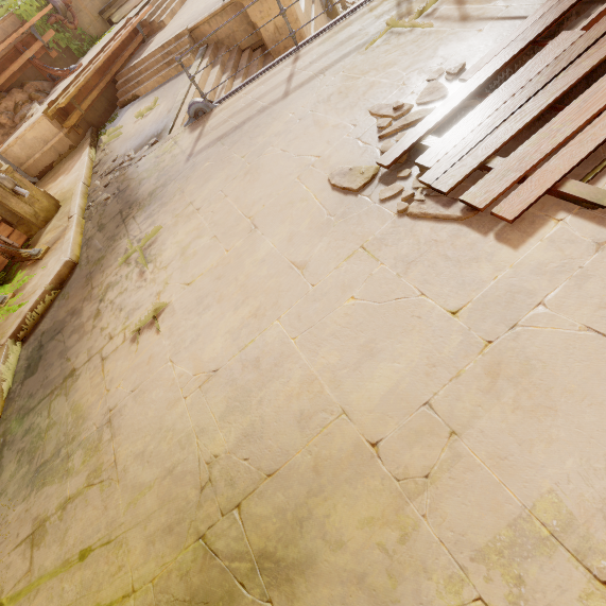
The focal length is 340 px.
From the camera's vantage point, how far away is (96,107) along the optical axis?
1034cm

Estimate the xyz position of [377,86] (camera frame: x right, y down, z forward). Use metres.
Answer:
(0.98, -2.88, 4.48)

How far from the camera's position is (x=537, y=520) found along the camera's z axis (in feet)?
5.71

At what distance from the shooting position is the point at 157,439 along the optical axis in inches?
121

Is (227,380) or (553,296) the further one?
(227,380)

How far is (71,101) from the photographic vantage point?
30.4 ft

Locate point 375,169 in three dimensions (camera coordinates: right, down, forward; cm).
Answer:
(76, -142, 359)

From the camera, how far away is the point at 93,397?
3800 mm

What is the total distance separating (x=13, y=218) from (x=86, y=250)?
8.17ft

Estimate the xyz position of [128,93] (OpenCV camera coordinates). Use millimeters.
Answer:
(-5446, -6535, 10402)

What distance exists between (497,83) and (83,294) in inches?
238

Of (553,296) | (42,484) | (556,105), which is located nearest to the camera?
(553,296)

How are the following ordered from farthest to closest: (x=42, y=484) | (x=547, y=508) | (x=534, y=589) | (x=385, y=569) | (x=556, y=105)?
(x=42, y=484) → (x=556, y=105) → (x=385, y=569) → (x=547, y=508) → (x=534, y=589)

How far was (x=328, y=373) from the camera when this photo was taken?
105 inches

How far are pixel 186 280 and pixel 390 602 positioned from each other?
3.53 meters

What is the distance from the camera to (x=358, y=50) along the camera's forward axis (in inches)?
207

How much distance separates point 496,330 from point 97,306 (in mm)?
4940

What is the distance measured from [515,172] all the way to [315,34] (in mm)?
5536

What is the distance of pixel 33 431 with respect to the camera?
3980mm

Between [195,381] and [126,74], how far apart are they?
1182 cm

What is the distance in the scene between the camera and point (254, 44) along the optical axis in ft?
32.4

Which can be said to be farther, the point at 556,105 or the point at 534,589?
the point at 556,105

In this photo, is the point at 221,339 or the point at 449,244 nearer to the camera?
the point at 449,244
